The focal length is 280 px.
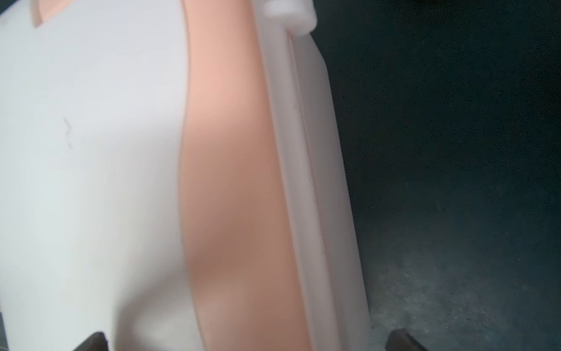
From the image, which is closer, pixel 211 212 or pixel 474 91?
pixel 211 212

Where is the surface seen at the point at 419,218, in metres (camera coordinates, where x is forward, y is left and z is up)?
(0.210, -0.094, -0.029)

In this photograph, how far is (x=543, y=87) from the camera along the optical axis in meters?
0.190

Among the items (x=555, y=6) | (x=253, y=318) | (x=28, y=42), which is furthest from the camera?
(x=555, y=6)

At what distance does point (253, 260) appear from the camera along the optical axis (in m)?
0.074

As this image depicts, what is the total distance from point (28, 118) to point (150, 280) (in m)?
0.077

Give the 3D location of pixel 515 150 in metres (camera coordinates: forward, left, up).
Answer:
(0.195, -0.140, 0.013)

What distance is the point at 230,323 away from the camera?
0.076 m

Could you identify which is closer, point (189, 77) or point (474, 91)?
point (189, 77)

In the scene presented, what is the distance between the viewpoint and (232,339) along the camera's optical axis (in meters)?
0.076

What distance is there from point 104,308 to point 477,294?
222 millimetres

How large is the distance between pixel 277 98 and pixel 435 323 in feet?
0.674

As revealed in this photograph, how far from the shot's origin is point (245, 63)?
7.4cm

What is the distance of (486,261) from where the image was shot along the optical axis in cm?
20.0

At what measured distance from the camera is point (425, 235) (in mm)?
209

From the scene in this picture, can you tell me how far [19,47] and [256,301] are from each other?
123 mm

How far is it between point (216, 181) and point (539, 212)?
0.208 m

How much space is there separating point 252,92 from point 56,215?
8.8 cm

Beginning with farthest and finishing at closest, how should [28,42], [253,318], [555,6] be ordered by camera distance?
1. [555,6]
2. [28,42]
3. [253,318]

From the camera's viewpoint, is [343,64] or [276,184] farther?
[343,64]

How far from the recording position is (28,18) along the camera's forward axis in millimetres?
95

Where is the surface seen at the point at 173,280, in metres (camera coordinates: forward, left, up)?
(0.081, 0.033, -0.030)

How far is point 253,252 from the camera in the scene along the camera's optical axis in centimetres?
7.4
